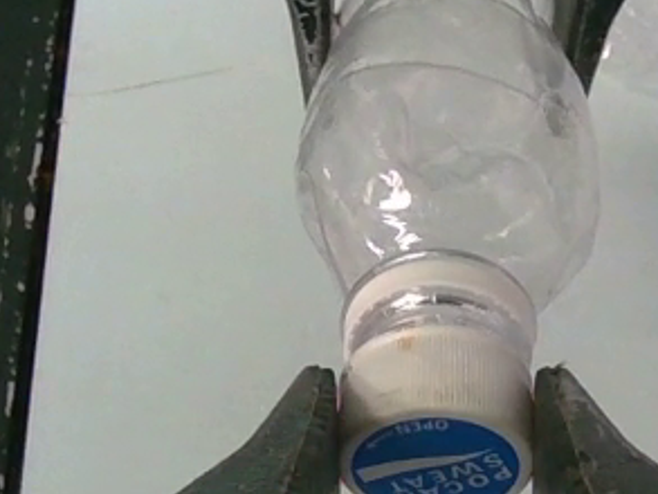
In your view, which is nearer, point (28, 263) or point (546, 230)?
point (546, 230)

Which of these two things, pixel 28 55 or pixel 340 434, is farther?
pixel 28 55

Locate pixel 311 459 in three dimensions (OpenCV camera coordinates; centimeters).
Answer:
(-0.2, 2.4, 10.8)

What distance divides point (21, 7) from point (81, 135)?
0.213 ft

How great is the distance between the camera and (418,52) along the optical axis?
0.191 metres

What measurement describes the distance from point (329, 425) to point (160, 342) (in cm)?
31.5

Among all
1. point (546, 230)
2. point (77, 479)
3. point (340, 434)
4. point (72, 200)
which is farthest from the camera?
point (72, 200)

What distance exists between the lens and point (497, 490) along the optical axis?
13.7 cm

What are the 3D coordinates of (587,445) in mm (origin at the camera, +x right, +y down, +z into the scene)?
(29, 22, 104)

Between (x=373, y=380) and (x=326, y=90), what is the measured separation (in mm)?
79

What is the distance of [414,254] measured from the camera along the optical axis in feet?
0.526

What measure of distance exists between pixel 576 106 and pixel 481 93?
0.024m

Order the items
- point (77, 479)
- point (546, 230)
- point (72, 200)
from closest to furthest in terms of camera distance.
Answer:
point (546, 230) < point (77, 479) < point (72, 200)

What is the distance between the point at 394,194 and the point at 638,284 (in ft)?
1.126

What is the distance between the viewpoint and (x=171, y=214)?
1.460 feet

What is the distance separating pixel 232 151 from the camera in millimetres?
457

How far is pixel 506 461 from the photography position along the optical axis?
13.3 centimetres

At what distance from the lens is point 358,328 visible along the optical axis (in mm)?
150

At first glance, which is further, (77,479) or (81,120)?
(81,120)

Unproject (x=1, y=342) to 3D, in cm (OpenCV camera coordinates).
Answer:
(-13.3, 4.0, 41.6)

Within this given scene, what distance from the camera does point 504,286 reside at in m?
0.155

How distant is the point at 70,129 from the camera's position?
446mm

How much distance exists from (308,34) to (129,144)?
248 mm
